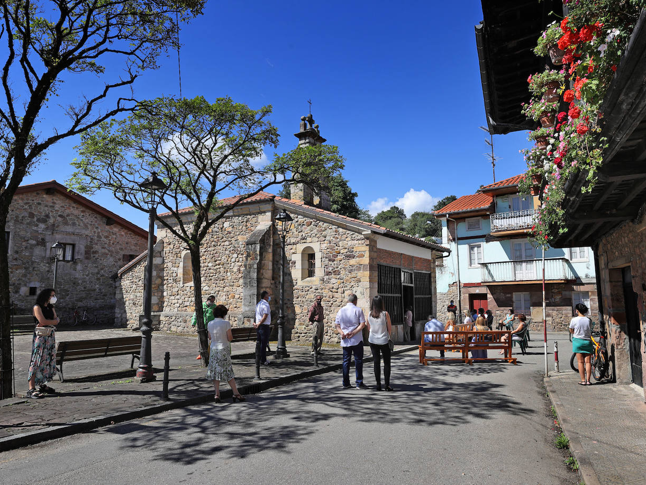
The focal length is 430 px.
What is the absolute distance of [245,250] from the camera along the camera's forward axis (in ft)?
56.5

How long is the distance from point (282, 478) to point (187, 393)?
4.09 m

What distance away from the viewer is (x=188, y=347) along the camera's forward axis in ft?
48.8

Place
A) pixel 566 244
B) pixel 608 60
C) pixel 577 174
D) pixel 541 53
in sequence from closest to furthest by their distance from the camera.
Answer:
pixel 608 60 < pixel 577 174 < pixel 541 53 < pixel 566 244

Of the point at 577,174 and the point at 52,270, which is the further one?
the point at 52,270

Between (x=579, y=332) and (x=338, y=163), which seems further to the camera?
(x=338, y=163)

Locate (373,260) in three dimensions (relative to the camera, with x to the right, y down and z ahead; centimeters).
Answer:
(177, 64, 1516)

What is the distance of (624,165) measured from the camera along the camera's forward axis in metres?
3.62

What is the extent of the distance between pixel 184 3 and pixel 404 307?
13.2 m

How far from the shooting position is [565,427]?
5080 mm

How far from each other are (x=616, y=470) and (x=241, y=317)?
47.2ft

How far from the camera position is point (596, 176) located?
3.86m

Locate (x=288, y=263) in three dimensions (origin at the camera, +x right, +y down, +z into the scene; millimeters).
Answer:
(-1336, 836, 16928)

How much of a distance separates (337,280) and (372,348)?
7.60m

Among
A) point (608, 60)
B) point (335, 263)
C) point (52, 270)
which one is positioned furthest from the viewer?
point (52, 270)

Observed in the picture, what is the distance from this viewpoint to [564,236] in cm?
829

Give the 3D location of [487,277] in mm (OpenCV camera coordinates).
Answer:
(10007, 2114, 26189)

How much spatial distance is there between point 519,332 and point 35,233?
882 inches

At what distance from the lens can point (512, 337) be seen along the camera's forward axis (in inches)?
507

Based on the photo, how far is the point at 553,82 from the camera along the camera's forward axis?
515 cm

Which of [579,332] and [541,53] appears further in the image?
[579,332]

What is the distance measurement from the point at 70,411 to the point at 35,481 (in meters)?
2.45

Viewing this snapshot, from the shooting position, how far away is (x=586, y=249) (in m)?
23.9
